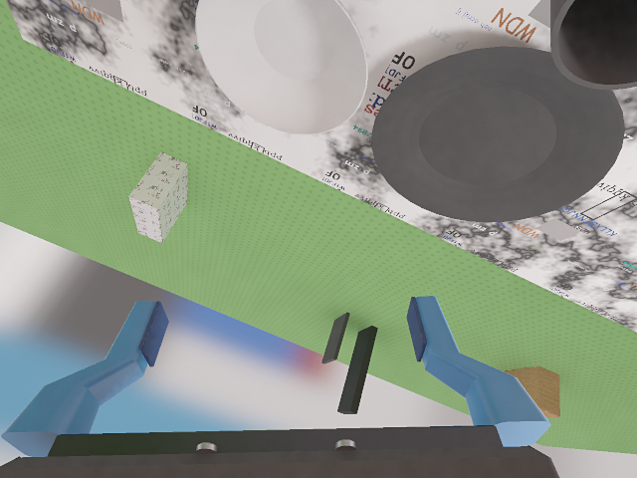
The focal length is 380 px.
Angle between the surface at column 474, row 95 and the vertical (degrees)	89
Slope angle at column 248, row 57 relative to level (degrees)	31
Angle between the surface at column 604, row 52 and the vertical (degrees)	0
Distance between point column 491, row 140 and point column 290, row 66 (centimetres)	20.5
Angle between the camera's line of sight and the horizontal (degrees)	29
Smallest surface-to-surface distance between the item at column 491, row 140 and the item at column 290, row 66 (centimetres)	2.4
